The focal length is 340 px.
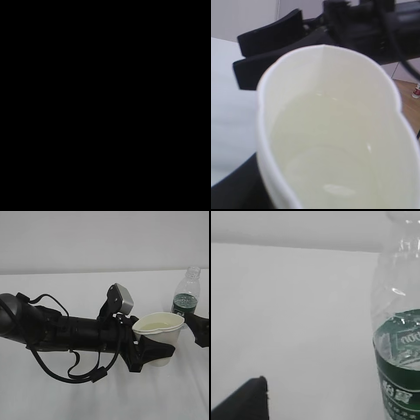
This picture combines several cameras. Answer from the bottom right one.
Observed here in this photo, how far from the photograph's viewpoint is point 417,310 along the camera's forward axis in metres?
0.165

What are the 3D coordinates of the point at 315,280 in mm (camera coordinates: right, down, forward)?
(0, -44, 427)

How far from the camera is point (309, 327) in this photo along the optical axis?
1.146 feet

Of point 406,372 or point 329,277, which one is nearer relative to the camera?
point 406,372

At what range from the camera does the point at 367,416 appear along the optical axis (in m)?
0.247

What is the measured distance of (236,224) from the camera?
555mm

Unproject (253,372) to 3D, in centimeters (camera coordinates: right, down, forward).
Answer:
(-5.4, 5.0, 31.0)

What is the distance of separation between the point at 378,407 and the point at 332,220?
1.000 ft

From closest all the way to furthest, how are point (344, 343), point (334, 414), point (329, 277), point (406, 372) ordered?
1. point (406, 372)
2. point (334, 414)
3. point (344, 343)
4. point (329, 277)

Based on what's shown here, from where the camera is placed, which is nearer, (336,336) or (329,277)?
(336,336)

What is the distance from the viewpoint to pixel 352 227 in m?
0.472

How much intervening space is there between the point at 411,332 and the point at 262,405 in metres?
0.089

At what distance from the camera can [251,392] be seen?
0.106 meters

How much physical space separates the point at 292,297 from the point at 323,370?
0.431 ft

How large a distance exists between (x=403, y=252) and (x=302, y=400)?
0.889 ft

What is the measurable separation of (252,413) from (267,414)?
1.6 cm

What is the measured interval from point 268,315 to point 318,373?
0.113 metres

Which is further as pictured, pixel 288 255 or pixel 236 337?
pixel 288 255

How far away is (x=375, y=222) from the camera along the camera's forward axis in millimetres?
453

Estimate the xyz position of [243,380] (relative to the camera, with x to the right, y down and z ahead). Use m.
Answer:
(-0.061, 0.056, 0.304)

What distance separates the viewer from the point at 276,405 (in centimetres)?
27.4

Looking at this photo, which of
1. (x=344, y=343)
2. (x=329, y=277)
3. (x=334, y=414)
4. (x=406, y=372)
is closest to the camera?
(x=406, y=372)

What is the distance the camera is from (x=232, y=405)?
0.099 m
